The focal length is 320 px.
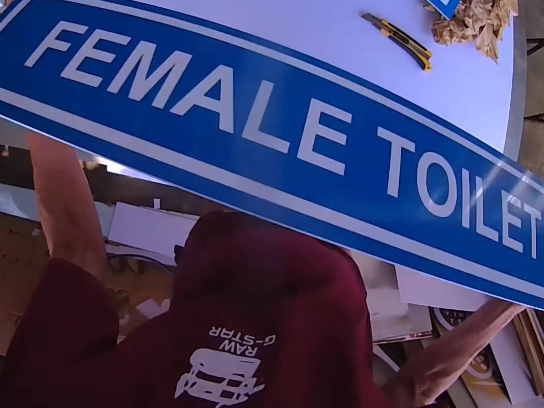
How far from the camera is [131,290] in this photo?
1.164 meters

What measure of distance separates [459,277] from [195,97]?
32.3 centimetres

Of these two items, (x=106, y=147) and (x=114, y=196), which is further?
(x=114, y=196)

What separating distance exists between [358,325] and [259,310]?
12.3 centimetres

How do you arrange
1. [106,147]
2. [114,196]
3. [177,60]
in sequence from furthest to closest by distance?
[114,196], [177,60], [106,147]

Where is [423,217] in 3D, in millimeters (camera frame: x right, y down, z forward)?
(157, 15, 302)

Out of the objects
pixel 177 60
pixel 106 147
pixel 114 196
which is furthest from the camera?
pixel 114 196

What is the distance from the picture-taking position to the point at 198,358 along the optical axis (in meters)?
0.237

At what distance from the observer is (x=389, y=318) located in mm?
1262

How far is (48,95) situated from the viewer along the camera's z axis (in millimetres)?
239

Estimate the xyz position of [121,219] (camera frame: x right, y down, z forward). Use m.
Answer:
(-0.680, 0.075, 1.342)

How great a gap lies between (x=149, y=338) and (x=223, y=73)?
262mm

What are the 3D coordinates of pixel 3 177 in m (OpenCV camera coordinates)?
(-1.471, -0.135, 1.294)

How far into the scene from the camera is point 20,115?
22.5cm

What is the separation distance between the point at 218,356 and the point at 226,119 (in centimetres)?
20.9

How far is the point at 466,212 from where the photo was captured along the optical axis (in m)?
0.319

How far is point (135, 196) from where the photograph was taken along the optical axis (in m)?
1.342

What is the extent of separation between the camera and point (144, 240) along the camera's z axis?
4.404 feet

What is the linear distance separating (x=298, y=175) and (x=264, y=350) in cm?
15.7

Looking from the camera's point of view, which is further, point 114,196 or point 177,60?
point 114,196

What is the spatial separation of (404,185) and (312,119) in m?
0.116

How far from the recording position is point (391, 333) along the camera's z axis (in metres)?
1.227
